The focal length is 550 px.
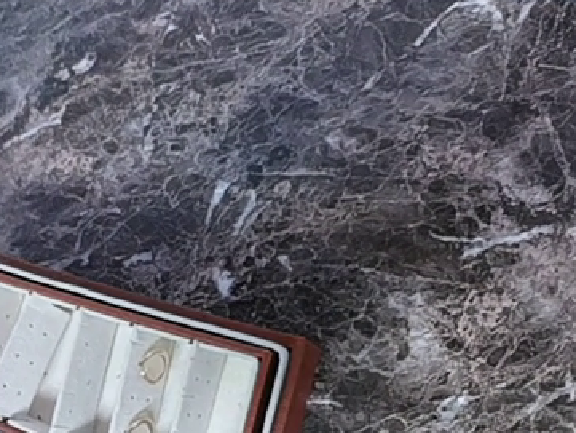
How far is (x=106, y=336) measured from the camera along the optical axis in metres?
0.196

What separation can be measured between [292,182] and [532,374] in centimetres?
14.5

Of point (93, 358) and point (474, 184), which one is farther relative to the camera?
point (474, 184)

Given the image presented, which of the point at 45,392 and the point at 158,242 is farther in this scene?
the point at 158,242

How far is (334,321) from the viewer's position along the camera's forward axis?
0.244 meters

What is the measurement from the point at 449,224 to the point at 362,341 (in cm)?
6.8

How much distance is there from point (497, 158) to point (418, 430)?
0.445 ft

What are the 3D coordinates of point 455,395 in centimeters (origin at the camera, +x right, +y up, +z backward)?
(7.4, -7.9, -22.6)

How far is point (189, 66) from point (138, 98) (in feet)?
0.109

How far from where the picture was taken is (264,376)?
0.181 m

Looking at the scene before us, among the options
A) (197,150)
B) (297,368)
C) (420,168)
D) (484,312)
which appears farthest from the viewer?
(197,150)

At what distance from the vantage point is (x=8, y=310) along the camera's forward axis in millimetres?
207

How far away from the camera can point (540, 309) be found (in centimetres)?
23.1

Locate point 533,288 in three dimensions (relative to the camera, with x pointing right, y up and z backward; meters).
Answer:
(0.114, -0.032, -0.234)

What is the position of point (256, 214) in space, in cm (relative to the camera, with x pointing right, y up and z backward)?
(-1.5, 0.1, -26.5)

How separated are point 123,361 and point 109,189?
11.7 centimetres

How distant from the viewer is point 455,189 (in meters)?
0.254

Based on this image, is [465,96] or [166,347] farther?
[465,96]

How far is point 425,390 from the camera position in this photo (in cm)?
22.8

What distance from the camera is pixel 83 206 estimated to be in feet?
0.924

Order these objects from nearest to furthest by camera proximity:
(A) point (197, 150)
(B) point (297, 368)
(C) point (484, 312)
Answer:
(B) point (297, 368)
(C) point (484, 312)
(A) point (197, 150)

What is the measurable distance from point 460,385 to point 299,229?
104 mm

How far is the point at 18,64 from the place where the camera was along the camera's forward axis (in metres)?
0.322
